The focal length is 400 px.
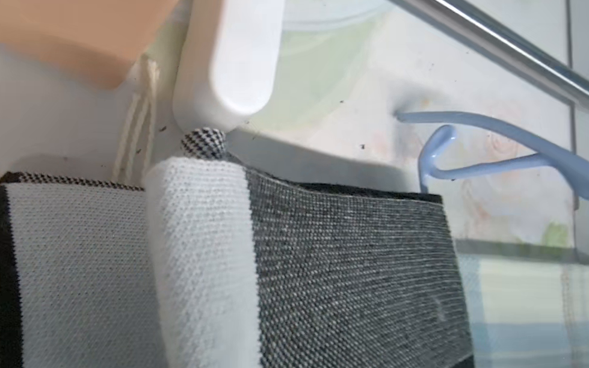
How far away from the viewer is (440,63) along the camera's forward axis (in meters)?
0.33

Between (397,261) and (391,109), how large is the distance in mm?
111

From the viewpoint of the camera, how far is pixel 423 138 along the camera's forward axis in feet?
1.01

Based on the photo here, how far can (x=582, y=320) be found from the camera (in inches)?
14.01

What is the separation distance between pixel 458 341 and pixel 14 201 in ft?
0.76

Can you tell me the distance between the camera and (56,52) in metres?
0.15

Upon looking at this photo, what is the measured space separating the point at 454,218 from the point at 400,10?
14.3 centimetres

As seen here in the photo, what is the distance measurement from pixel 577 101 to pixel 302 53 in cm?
25.0

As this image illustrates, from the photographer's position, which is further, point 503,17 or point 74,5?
point 503,17

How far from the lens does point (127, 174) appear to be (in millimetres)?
176

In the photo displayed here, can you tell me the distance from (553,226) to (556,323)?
0.277ft

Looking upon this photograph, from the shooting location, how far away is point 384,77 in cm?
29.2

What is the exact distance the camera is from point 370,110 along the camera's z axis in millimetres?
280

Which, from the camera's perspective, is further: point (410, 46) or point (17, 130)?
point (410, 46)

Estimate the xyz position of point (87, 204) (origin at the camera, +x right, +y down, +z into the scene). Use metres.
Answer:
(-0.082, 0.008, 0.146)

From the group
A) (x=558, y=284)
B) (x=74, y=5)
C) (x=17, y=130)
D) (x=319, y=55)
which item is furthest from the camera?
(x=558, y=284)

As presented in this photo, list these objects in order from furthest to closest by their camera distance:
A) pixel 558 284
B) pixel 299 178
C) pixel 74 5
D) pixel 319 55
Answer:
pixel 558 284 > pixel 319 55 > pixel 299 178 > pixel 74 5

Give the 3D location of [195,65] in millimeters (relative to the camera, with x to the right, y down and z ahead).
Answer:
(-45, -49, 174)

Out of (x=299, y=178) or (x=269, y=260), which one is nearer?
(x=269, y=260)

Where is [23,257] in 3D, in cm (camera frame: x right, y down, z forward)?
(-9.6, 2.5, 12.7)

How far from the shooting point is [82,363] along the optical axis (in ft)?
0.42

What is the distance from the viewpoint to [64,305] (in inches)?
5.13

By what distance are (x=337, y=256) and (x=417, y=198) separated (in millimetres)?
85
